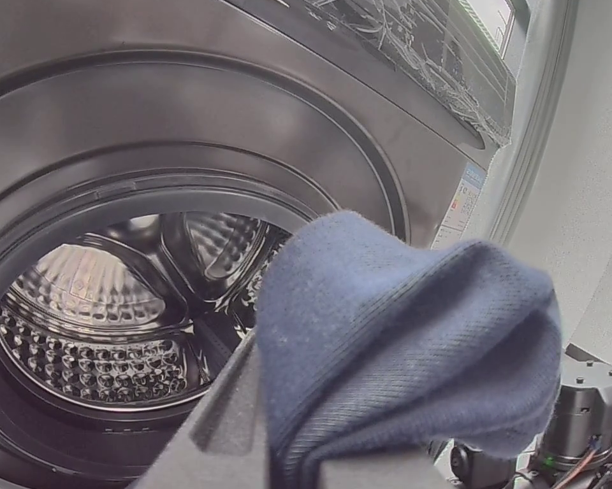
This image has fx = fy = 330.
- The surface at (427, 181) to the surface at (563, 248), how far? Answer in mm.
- About 2318 mm, straight-line.
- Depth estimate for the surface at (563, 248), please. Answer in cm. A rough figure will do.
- Approximately 195 cm.
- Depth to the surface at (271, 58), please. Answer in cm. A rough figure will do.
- That's 16 cm.
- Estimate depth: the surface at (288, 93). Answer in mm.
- Roughly 181 mm.
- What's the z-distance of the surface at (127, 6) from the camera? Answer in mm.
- It's 110 mm away.
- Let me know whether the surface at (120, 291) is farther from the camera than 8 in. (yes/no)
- Yes.
